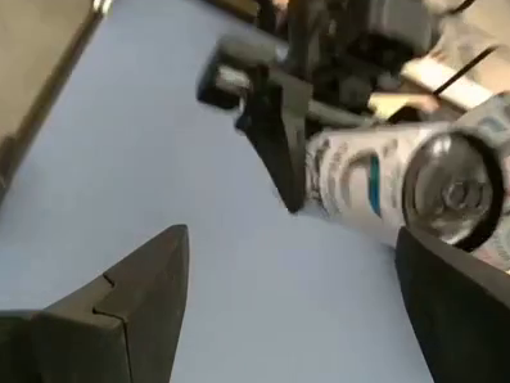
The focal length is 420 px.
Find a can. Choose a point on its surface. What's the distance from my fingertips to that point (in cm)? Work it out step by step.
Where the fingertips would meet: at (304, 245), depth ~ 10.9 cm
Can: at (401, 176), depth ~ 17.5 cm
Ahead = object depth - fingertip depth = 17.5 - 10.9 = 6.6 cm
Right of the fingertips ~ 4.7 cm
Down from the fingertips ~ -1.8 cm
Straight-line distance = sqrt(ahead**2 + right**2 + down**2) = sqrt(6.6**2 + 4.7**2 + (-1.8)**2) = 8.3 cm
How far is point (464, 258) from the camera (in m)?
0.084
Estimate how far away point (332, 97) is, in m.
0.271
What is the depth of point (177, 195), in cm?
46.9
